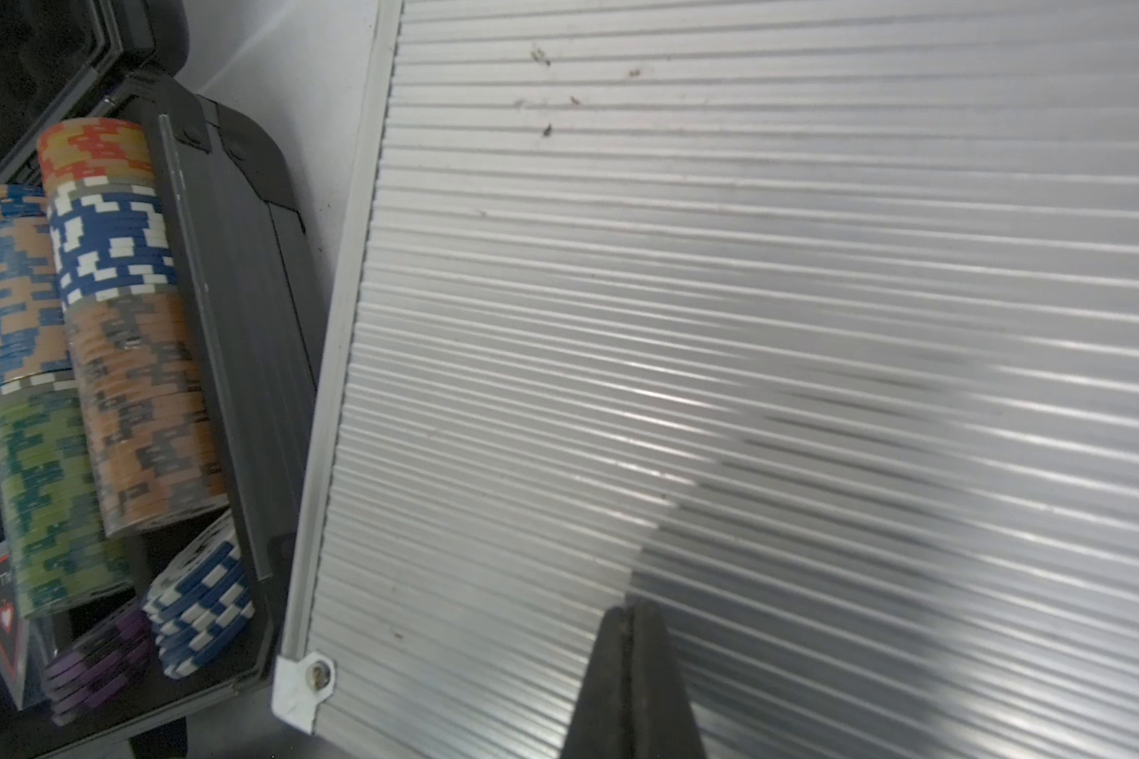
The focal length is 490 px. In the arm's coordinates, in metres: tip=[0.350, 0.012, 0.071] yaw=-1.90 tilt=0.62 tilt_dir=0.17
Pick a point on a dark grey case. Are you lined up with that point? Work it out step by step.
Dark grey case: pixel (240, 260)
Going straight down, the gripper lands at: (641, 630)
Offset right in the picture ≈ -0.162 m
Offset up in the picture ≈ 0.086 m
Picture right, in the arm's axes = (cos(yaw), sin(yaw)) = (cos(-1.90), sin(-1.90)) = (-0.323, -0.946)
Picture up, in the arm's axes = (-sin(yaw), cos(yaw)) = (0.946, -0.323)
Move = offset right × picture right + offset up × picture up = -0.162 × (-0.323, -0.946) + 0.086 × (0.946, -0.323) = (0.134, 0.125) m
New position = tip + move = (0.350, 0.012) + (0.134, 0.125) = (0.484, 0.137) m
Distance to move = √(0.134² + 0.125²) = 0.183 m
Lined up (within 0.02 m)? 0.183 ≥ 0.02, so no
